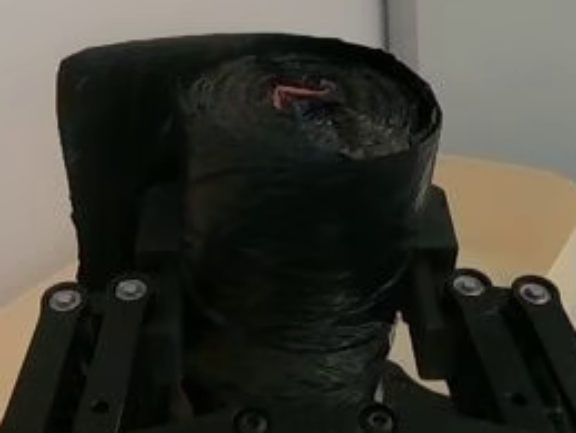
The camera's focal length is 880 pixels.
Estimate how far from the lens pixel (x=470, y=18) is. (Unit: mm) Format: JSON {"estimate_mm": 792}
Is pixel (x=192, y=338) nearer than 350mm to the camera or not? Format: JSON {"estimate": true}
Is the upright garbage bag at (x=285, y=167) nearer the camera than pixel (x=541, y=183) is? Format: JSON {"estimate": true}
Determine whether pixel (x=32, y=56) or pixel (x=468, y=280) is closer to the camera. Format: JSON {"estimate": "pixel (x=468, y=280)"}
the camera and pixel (x=528, y=203) more than 300mm apart? Format: JSON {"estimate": true}
If I'm looking through this camera, how far away is pixel (x=425, y=316), in mm? Format: JSON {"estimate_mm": 154}
Give me the direct distance from pixel (x=470, y=18) to the upright garbage bag at (x=285, y=167). (Unit: mm) Format: JSON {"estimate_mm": 692}
